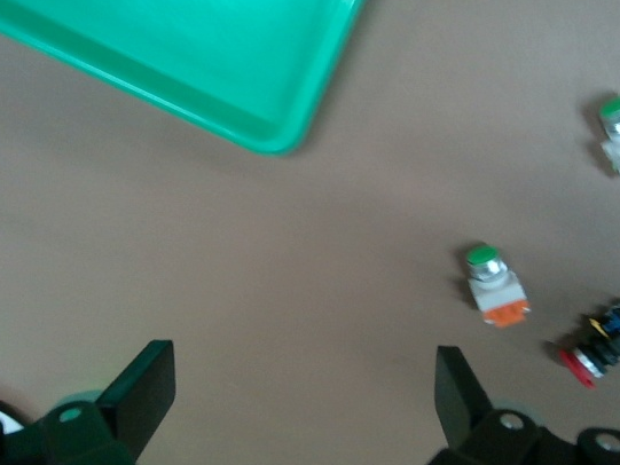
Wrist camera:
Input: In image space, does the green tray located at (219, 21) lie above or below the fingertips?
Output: In the photo, the green tray located at (219, 21) is above the fingertips.
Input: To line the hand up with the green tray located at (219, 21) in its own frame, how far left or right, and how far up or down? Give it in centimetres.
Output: Go 7.5 centimetres left and 18.2 centimetres up.
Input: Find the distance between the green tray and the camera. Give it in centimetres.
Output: That's 32.8 centimetres.
